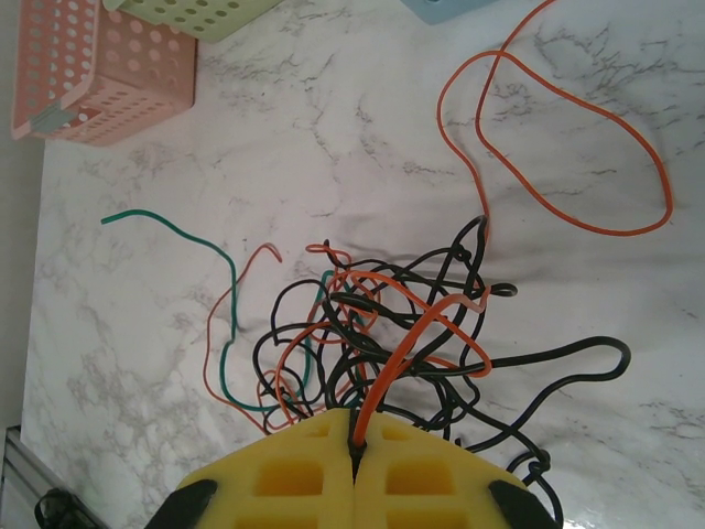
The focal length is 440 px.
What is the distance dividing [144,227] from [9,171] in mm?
398

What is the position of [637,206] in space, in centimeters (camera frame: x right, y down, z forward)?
(10.9, -2.3, 16.5)

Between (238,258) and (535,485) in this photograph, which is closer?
(535,485)

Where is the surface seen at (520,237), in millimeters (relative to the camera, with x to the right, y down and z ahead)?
(74, -13, 192)

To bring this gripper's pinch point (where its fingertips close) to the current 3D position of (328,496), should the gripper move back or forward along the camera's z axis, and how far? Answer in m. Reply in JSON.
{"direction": "back", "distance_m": 0.033}

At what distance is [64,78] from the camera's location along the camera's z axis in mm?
461

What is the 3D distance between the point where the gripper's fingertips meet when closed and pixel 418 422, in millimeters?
133

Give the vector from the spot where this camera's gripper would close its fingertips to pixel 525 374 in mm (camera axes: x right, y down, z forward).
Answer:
(74, 10, 94)

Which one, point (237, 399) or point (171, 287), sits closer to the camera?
point (237, 399)

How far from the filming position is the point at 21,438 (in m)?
0.613

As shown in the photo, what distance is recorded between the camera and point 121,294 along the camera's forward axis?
1.435 feet

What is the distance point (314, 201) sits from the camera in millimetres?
274

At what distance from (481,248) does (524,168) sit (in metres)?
0.040

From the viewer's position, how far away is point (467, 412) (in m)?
0.197

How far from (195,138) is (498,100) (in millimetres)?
263

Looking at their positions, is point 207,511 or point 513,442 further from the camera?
point 513,442

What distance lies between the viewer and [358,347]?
221 millimetres

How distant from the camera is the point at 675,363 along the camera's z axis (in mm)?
155

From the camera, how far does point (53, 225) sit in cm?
58.1

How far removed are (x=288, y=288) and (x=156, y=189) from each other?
20.5cm

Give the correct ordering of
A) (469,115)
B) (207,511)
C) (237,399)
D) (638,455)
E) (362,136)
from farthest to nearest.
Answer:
(237,399)
(362,136)
(469,115)
(638,455)
(207,511)

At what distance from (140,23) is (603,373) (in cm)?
38.0

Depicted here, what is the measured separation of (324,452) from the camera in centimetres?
7.3

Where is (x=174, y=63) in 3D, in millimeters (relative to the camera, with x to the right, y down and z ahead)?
(-146, -168, 354)

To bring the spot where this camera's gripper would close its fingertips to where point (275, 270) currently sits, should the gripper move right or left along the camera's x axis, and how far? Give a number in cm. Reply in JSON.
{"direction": "left", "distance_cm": 5.2}

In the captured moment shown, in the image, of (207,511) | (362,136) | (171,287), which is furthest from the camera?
(171,287)
